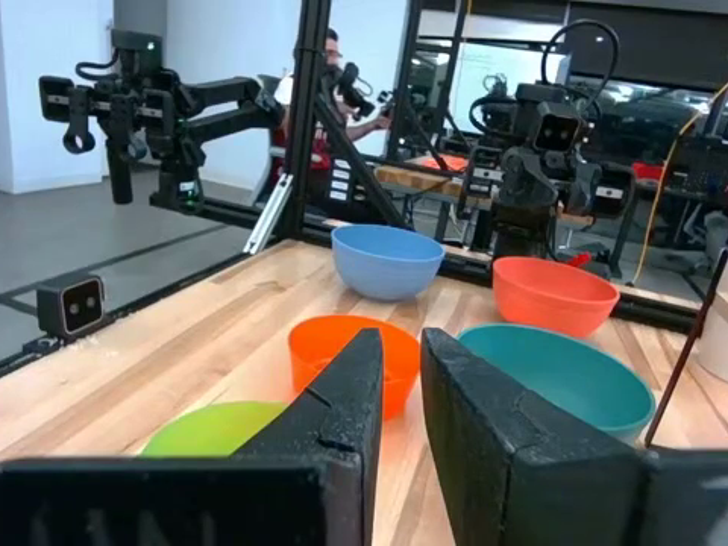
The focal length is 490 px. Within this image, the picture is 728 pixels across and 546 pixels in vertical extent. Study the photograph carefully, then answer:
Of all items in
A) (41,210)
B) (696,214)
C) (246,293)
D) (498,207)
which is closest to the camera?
(246,293)

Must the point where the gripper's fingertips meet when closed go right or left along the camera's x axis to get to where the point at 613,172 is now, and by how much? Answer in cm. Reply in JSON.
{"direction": "right", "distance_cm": 27.1}

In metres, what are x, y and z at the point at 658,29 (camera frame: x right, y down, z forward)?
(1.934, -1.596, 3.209)

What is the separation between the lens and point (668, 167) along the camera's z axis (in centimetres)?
372.4

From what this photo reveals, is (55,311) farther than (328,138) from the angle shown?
No

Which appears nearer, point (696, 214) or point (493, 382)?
point (493, 382)

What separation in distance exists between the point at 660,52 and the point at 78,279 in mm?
3873

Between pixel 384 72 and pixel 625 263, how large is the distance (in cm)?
280.9

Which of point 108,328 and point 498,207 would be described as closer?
point 108,328

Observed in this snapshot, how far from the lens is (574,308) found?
1.779 feet

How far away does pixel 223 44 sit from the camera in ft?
12.402

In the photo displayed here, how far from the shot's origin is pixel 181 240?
3.235m

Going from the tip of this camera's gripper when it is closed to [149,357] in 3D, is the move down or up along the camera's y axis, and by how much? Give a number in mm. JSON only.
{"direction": "down", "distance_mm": 56}

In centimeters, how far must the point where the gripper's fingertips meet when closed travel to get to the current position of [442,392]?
2.2

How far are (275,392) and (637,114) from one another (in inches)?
154.81

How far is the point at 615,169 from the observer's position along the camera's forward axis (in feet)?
1.817

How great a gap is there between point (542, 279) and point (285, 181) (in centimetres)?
41.8

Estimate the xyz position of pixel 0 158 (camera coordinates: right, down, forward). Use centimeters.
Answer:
(-248.2, -78.2, 334.5)

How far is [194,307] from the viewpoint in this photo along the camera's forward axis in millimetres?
541

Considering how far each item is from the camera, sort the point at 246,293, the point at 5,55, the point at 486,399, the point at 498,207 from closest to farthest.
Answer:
1. the point at 486,399
2. the point at 246,293
3. the point at 498,207
4. the point at 5,55

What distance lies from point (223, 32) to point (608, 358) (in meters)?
4.055

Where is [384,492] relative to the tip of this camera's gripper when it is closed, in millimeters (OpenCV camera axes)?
(3, 128, 220)

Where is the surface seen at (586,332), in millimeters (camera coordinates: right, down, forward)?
(258, 69, 571)

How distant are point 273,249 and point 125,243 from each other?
2.647m

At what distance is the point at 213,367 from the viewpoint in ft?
1.433

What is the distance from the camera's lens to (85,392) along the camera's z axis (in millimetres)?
376

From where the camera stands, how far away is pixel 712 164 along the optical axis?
372.5 centimetres
